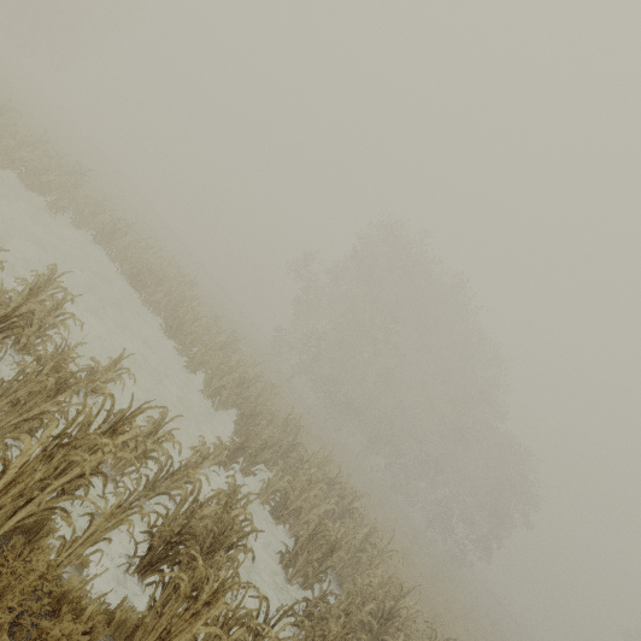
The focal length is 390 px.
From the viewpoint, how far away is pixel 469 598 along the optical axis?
30.0m

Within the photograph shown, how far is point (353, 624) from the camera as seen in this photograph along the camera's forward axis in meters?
8.14

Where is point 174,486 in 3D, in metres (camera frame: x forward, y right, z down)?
(7.02, -2.67, 3.00)

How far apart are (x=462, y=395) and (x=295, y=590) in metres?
26.5

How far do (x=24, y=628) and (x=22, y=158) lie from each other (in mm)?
15369

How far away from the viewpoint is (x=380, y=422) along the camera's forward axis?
3174 cm

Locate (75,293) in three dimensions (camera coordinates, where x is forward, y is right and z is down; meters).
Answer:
(12.49, -8.20, -0.92)

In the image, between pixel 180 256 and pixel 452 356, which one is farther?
pixel 180 256

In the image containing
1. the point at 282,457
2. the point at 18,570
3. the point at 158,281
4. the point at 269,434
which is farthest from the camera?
the point at 158,281

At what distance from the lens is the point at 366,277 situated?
29247 millimetres

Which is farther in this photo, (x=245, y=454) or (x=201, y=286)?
(x=201, y=286)

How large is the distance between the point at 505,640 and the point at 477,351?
21.0 metres

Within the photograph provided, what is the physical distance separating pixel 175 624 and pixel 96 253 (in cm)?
1713

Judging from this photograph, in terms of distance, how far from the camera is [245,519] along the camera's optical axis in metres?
7.34

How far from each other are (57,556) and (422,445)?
30297 mm

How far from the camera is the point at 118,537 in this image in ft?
21.5

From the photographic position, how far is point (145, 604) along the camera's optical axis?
607 centimetres

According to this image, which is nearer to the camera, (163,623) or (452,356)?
(163,623)

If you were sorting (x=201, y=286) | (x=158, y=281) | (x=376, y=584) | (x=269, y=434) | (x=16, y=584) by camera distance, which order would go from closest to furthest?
(x=16, y=584)
(x=376, y=584)
(x=269, y=434)
(x=158, y=281)
(x=201, y=286)

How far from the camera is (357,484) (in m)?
24.9

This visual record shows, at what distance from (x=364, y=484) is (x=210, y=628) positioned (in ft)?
91.6
